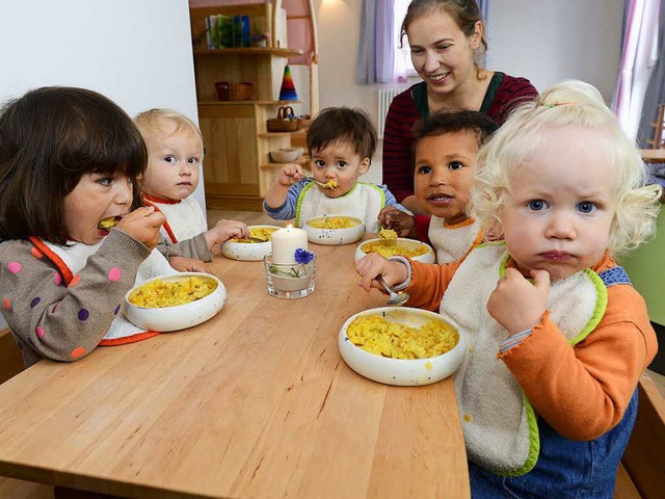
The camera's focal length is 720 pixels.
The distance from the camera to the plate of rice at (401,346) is 96.7 centimetres.
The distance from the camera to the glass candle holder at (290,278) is 118.9 centimetres.
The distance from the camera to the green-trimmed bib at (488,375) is 102.1 centimetres.
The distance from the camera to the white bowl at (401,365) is 90.7 centimetres.
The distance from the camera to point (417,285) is 121.9 centimetres.
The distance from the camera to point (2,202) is 106.3 centimetres.
